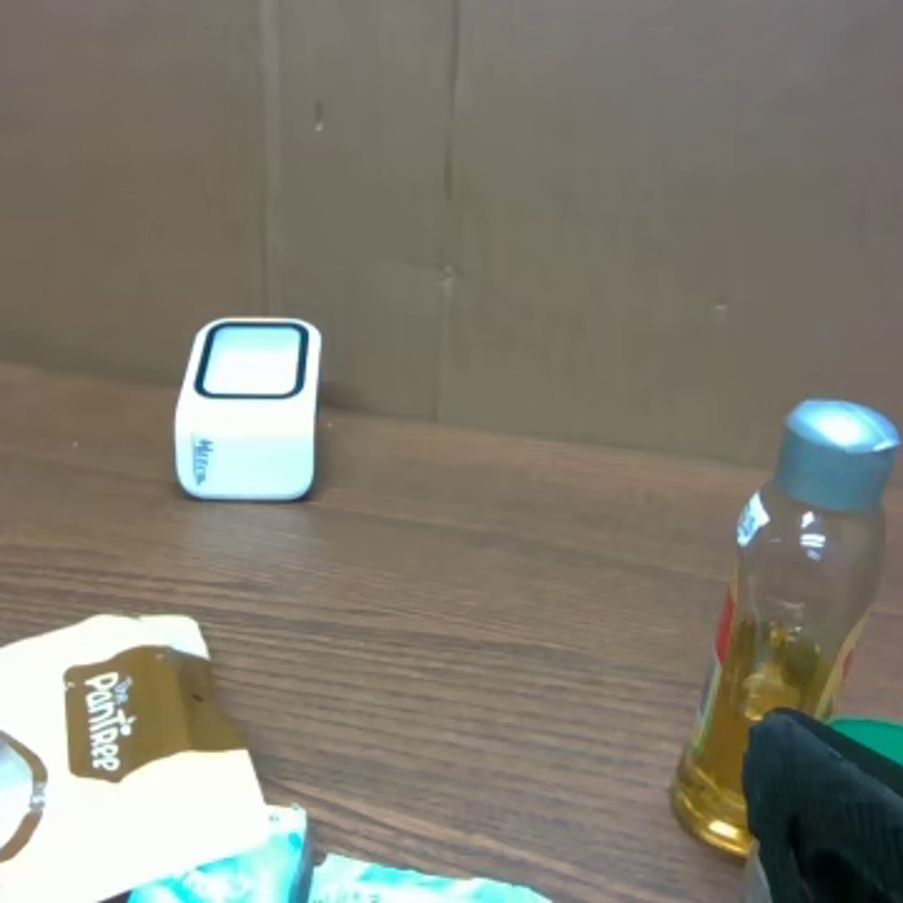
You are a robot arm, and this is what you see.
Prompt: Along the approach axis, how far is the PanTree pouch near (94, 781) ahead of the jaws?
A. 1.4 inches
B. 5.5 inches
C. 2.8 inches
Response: B

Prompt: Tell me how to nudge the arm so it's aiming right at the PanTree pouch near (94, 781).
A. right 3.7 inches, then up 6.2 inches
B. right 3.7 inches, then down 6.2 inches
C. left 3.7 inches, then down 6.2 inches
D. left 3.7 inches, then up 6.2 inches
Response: C

